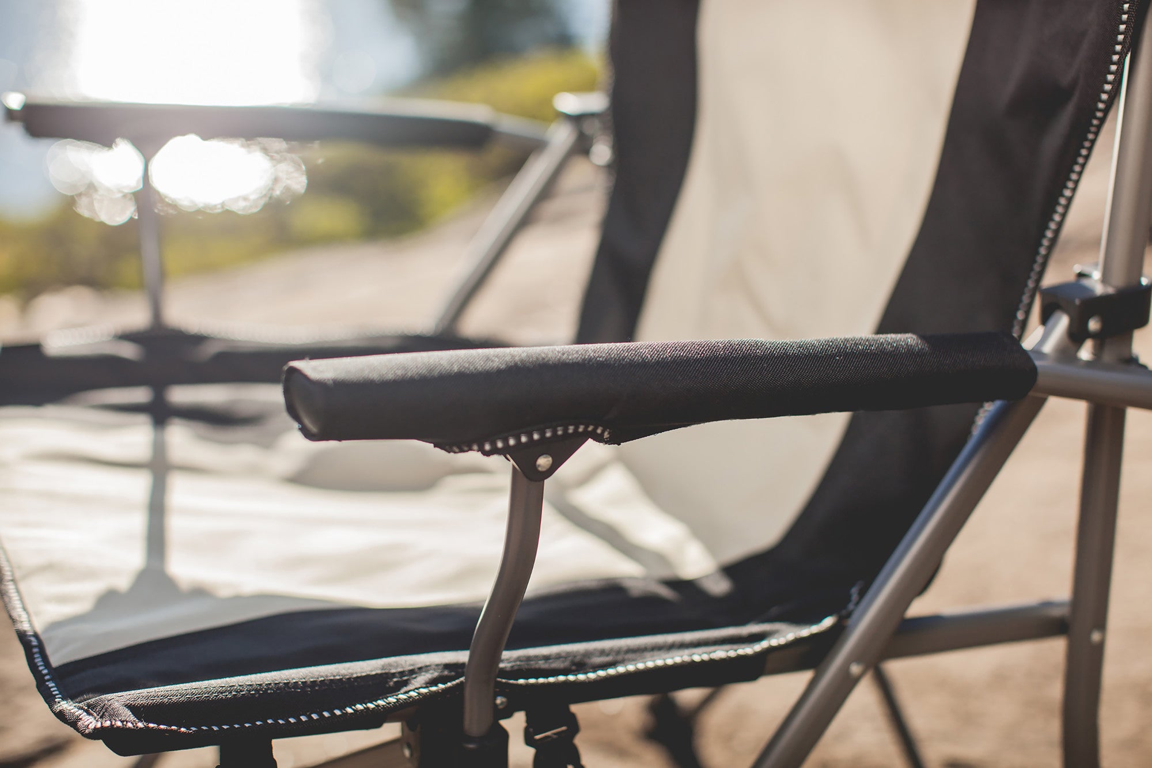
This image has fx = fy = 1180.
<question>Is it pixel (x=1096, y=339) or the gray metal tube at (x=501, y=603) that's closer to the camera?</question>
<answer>The closer one is the gray metal tube at (x=501, y=603).</answer>
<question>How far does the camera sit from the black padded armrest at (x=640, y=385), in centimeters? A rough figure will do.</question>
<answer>Approximately 57 cm.</answer>
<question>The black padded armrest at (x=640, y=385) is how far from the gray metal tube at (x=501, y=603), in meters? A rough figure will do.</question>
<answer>0.14 m or so.</answer>
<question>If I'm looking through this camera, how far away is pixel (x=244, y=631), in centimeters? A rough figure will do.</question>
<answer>Close to 73 cm.</answer>
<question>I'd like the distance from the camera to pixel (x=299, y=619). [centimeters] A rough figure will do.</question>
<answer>It's about 75 cm away.</answer>
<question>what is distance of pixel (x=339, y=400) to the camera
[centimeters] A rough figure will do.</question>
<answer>It's roughly 52 cm from the lens.</answer>
